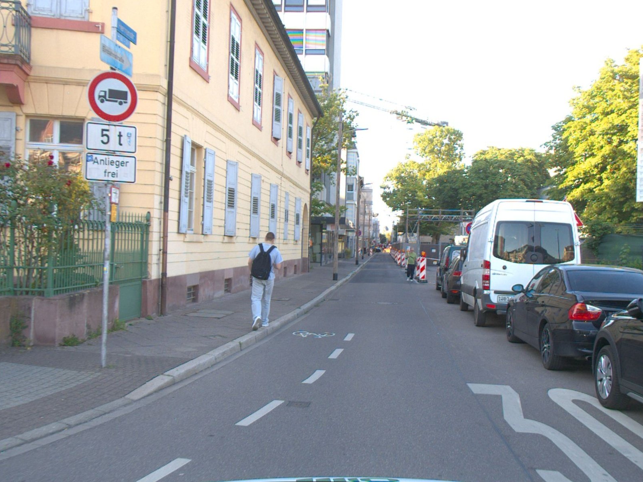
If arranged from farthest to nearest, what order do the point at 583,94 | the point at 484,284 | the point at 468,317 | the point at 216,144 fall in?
the point at 583,94
the point at 216,144
the point at 468,317
the point at 484,284

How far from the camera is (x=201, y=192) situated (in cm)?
1583

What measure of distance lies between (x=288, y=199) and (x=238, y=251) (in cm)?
1035

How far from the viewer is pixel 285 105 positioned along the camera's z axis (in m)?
28.0

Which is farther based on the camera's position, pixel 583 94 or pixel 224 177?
pixel 583 94

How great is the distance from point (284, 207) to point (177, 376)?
21.4 meters

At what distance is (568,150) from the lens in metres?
53.3

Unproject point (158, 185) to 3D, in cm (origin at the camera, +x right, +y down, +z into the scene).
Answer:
(-323, -105, 1279)

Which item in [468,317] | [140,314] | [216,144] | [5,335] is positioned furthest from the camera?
[216,144]

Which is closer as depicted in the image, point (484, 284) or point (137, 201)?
point (137, 201)

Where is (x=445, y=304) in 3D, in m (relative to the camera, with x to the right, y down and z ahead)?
(3.55, 1.72, 18.55)

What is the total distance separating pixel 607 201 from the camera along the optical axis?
47768 mm

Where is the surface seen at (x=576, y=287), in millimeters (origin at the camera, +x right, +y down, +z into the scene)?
(3402, 596, 8705)

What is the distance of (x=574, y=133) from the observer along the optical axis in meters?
49.3

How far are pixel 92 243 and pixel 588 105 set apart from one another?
147ft

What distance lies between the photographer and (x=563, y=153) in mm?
55558

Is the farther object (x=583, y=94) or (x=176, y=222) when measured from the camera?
(x=583, y=94)

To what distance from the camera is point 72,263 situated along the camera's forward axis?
9568 millimetres

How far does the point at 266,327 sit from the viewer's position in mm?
11762

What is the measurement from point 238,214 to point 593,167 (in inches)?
1441

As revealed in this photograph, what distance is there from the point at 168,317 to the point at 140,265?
109 centimetres

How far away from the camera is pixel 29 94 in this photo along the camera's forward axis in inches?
477

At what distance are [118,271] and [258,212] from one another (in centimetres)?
1098
